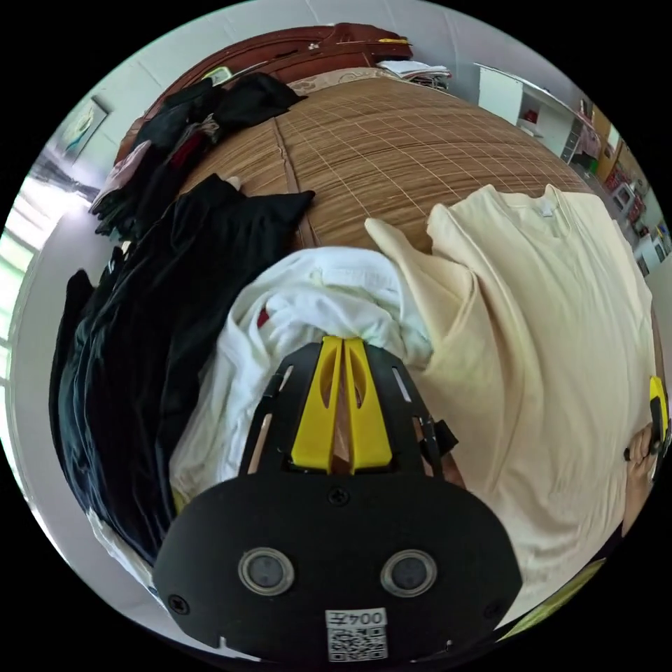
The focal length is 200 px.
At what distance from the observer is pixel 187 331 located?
6.67 inches

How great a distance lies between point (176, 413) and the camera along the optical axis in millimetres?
150

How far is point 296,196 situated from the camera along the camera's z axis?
227 mm

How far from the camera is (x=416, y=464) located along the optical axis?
0.190ft

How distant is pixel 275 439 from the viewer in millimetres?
65

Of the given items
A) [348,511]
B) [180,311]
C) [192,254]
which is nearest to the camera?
[348,511]

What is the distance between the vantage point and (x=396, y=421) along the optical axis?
0.240ft

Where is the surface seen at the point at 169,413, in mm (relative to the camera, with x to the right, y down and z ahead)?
(-168, 69, 147)

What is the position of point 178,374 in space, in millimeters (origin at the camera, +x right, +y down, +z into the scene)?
(-156, 30, 156)

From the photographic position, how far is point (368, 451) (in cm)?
6.3

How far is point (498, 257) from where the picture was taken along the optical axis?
15.7 centimetres

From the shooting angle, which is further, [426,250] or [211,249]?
[211,249]

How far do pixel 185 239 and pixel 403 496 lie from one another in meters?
0.364

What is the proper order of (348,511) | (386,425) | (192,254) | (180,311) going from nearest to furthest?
(348,511)
(386,425)
(180,311)
(192,254)

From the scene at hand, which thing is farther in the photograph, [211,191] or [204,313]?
[211,191]

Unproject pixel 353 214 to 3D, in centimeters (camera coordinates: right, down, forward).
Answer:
(2.0, -16.1, 21.6)

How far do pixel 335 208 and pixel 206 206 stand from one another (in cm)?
23.6

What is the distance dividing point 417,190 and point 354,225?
4.18 inches

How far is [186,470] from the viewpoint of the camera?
144 millimetres

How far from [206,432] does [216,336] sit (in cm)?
9.6

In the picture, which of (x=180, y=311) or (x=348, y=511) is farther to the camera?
(x=180, y=311)

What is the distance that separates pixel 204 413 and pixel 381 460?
0.176m

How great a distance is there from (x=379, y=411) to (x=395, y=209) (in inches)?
9.29
